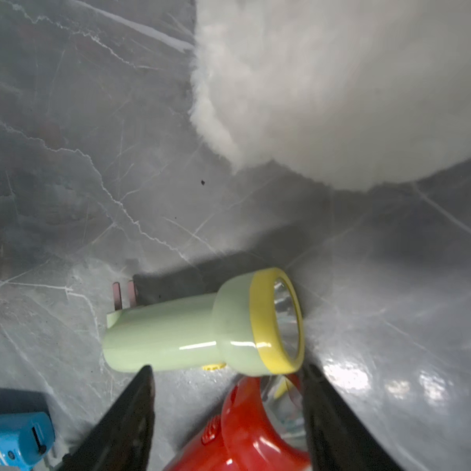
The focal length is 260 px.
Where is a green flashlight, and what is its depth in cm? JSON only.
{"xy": [239, 326], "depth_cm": 11.5}
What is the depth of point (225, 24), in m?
0.073
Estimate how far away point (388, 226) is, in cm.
12.9
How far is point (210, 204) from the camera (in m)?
0.164
